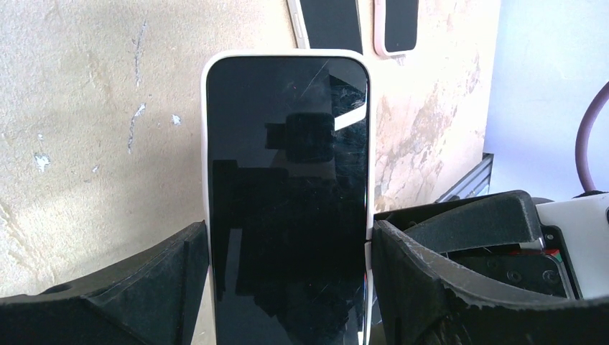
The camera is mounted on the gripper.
The z-distance from the camera to the point at 150,206 is twenty centimetres.
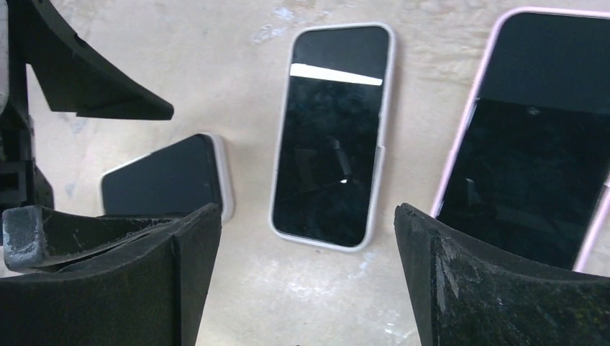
The z-distance from the camera to the point at 324,128 is twenty-one centimetres.
